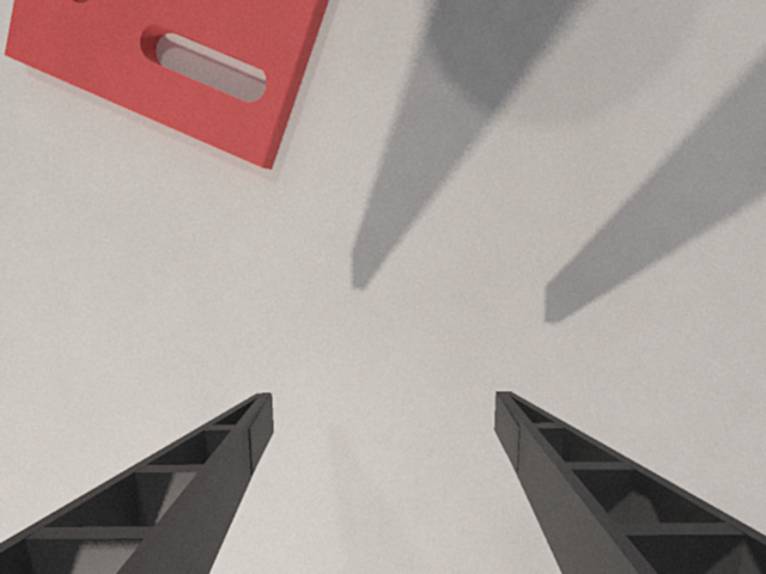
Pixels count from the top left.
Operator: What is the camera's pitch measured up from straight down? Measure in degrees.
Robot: 14
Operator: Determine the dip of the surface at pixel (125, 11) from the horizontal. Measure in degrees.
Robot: 0
